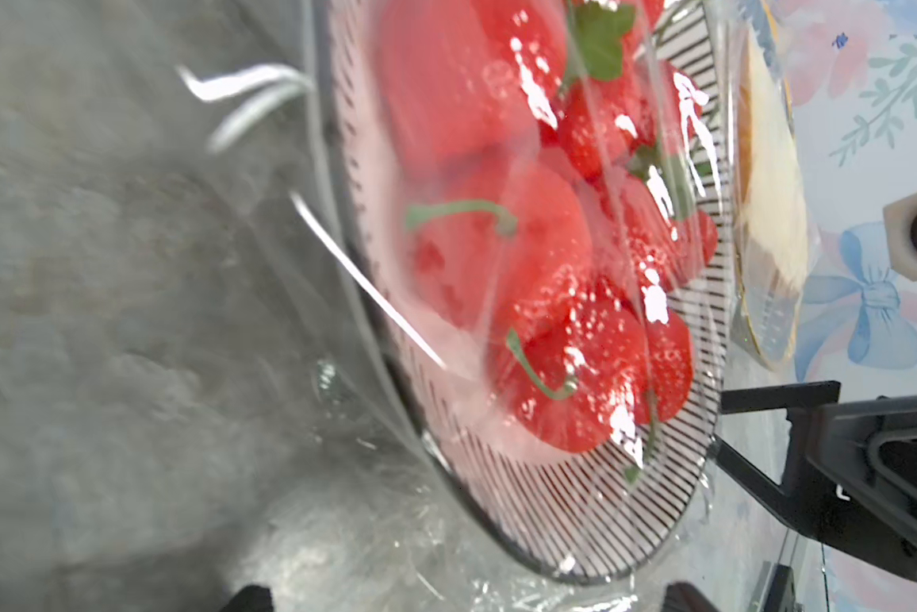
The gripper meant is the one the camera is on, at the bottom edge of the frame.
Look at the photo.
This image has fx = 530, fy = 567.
L/R of the plastic wrap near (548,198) w.r.t. gripper:
right
the plastic wrap ahead of fingertips along the approach axis:
4.8 cm
the plastic wrap offset above or below gripper aim (wrist camera):
5.5 cm up
